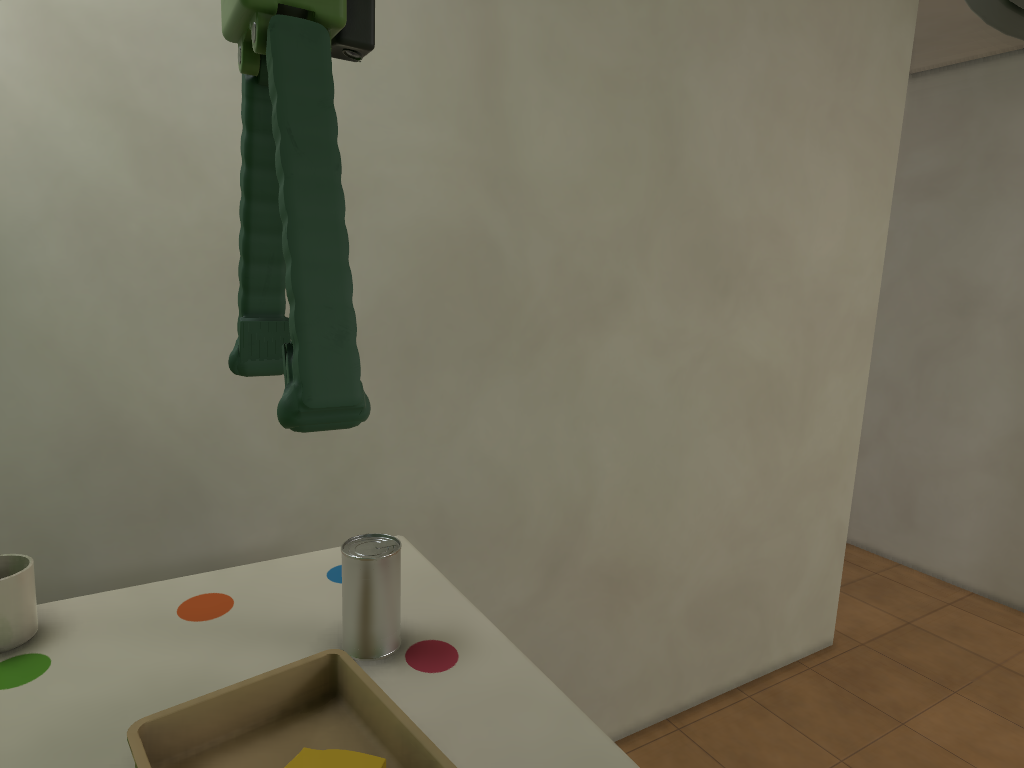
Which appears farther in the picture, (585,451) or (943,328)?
(943,328)

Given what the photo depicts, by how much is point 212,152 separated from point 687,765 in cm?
179.0

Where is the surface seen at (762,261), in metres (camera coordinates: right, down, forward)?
(0.679, -0.332, 1.754)

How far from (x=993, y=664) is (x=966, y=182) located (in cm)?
183.7

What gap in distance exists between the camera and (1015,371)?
252.8 cm

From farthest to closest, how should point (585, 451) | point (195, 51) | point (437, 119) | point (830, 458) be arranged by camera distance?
point (830, 458), point (585, 451), point (437, 119), point (195, 51)

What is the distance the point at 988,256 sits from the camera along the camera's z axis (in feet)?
8.470

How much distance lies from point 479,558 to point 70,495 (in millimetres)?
780

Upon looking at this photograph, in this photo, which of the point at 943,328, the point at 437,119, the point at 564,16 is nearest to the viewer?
the point at 437,119

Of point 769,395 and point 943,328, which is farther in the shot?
point 943,328

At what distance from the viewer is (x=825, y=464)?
207.2 cm

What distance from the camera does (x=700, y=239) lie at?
1621 millimetres

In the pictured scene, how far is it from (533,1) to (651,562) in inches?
53.27

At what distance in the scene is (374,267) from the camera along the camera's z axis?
120.4 centimetres

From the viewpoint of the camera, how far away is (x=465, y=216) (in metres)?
1.281

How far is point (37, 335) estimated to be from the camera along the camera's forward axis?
0.959 meters

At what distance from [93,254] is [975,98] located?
3.107 meters

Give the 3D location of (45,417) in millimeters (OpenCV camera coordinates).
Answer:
(-707, 51, 981)

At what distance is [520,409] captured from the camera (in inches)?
56.20

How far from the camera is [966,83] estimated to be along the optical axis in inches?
102.75

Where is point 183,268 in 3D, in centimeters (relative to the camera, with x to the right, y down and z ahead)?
(-52.9, -18.6, 104.3)

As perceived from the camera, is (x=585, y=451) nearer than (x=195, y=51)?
No

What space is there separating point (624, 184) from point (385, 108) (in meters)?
0.573
